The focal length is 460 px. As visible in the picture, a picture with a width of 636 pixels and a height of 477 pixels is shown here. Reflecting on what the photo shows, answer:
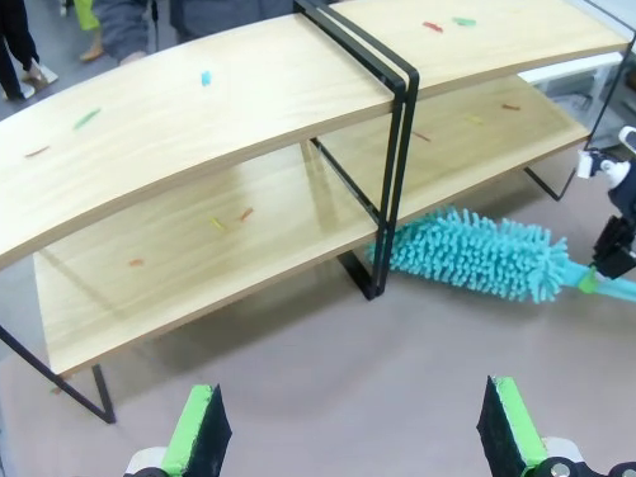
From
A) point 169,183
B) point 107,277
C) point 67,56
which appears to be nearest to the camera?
point 169,183

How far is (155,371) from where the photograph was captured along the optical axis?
1.949 feet

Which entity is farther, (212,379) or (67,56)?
(67,56)

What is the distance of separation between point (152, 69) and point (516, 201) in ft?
2.04

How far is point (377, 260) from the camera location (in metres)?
0.57

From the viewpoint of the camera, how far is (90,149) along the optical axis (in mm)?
359

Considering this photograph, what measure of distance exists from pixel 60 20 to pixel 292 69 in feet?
11.45

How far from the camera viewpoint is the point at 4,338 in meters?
0.35

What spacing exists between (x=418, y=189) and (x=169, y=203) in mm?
313

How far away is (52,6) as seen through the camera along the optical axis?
310.1 centimetres

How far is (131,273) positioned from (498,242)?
45.1cm

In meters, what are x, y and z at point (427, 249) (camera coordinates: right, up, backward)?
(0.145, -0.014, -0.600)

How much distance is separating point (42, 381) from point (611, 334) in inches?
34.48

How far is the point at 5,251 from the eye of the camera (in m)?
0.30

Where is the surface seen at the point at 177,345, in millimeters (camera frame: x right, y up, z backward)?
(-200, -148, -617)

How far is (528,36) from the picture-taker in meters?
0.47

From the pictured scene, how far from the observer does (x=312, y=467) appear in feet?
1.69

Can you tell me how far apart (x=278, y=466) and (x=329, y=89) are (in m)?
0.43

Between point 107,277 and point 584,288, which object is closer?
point 107,277

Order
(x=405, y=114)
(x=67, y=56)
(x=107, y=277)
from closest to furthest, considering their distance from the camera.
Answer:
(x=405, y=114) < (x=107, y=277) < (x=67, y=56)

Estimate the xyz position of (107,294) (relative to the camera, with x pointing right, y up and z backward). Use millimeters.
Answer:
(-240, -61, -484)

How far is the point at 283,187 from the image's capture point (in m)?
0.58
